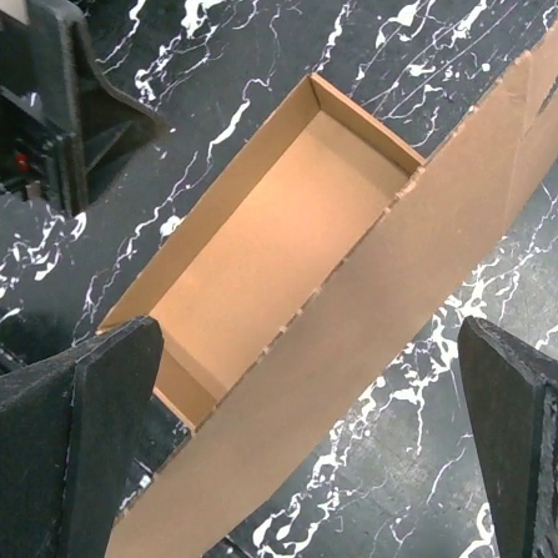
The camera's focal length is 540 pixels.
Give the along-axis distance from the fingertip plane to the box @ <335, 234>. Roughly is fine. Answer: Around 23cm to go.
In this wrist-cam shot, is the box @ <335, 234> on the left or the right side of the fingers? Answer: Going by the photo, right.
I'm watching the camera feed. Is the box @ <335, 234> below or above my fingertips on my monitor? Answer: In the photo, the box @ <335, 234> is above the fingertips.
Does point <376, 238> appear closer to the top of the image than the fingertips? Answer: Yes.
